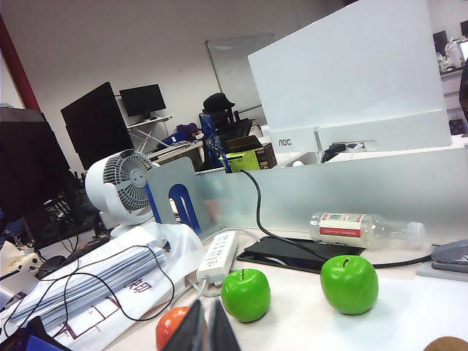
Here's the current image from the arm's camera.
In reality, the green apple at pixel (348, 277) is 7.6 cm wide.
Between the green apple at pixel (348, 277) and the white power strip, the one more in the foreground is the green apple.
